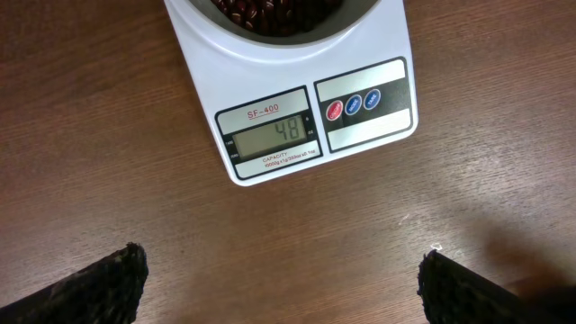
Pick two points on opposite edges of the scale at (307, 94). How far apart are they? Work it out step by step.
Actual size ≈ 15.2 cm
Opposite edges: (199, 95), (407, 33)
Size in the image = sqrt((407 - 199)^2 + (95 - 33)^2) = 217 px
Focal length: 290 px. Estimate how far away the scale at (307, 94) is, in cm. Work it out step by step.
Distance = focal length * actual size / size in the image = 290 * 15.2 / 217 = 20.3 cm
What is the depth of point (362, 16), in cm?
14.0
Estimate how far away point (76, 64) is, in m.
0.211
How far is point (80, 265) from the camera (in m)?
0.249
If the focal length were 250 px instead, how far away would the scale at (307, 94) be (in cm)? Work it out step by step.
Distance = focal length * actual size / size in the image = 250 * 15.2 / 217 = 17.5 cm
